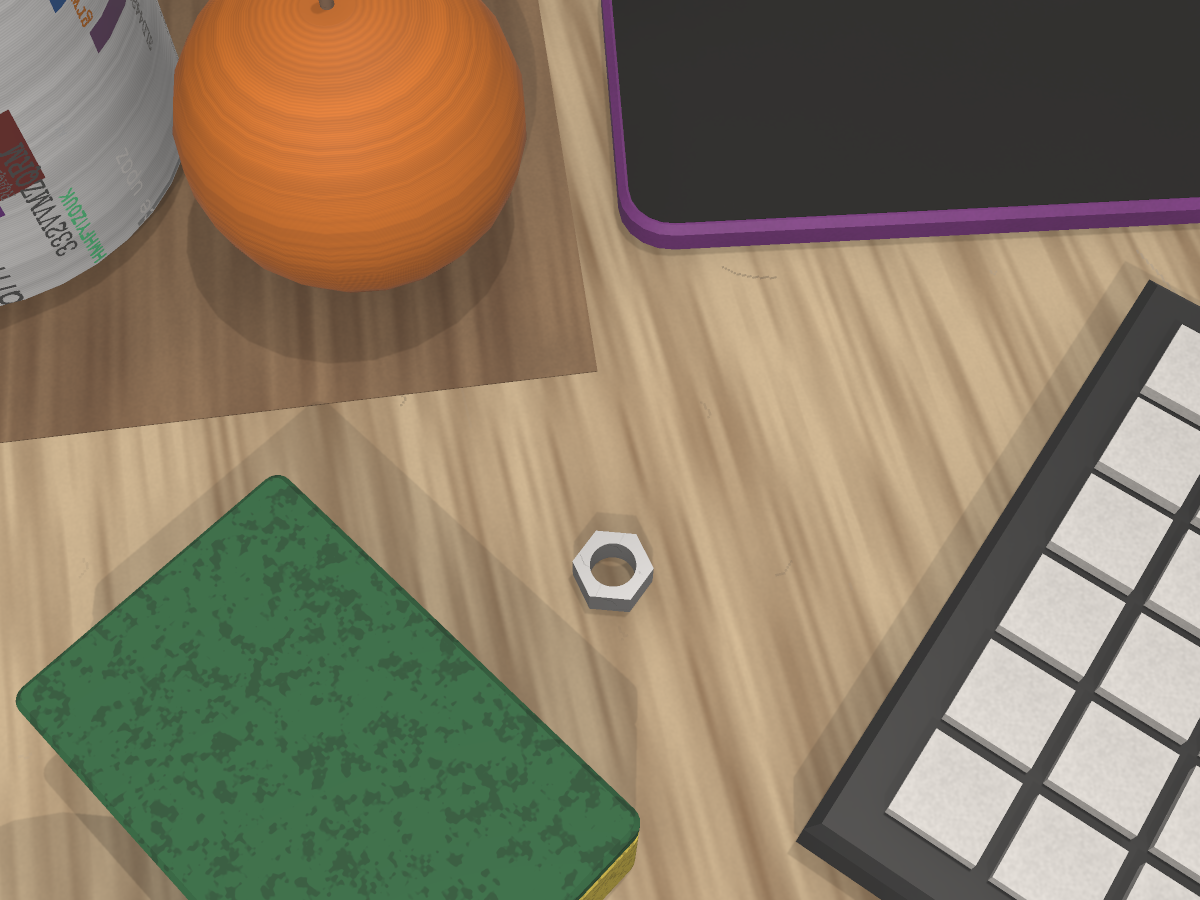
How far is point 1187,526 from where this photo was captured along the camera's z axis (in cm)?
26.4

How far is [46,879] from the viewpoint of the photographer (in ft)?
0.819

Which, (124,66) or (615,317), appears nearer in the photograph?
(124,66)

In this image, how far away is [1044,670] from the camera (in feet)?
0.828

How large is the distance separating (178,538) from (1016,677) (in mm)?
153

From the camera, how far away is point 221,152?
0.846ft

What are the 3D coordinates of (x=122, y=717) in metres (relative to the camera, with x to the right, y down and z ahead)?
(-0.074, 0.042, 0.230)

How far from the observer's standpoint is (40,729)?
23.0 centimetres

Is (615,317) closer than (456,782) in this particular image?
No

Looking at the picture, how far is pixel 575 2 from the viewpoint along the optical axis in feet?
1.102

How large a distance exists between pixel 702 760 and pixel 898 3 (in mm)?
173

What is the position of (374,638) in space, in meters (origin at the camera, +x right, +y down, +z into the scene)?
(-0.036, 0.030, 0.236)

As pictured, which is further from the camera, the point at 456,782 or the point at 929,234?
the point at 929,234

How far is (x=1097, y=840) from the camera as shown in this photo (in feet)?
0.777

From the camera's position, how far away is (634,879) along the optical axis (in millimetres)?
250

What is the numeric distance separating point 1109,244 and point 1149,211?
1.0 centimetres

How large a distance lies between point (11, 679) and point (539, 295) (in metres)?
0.123
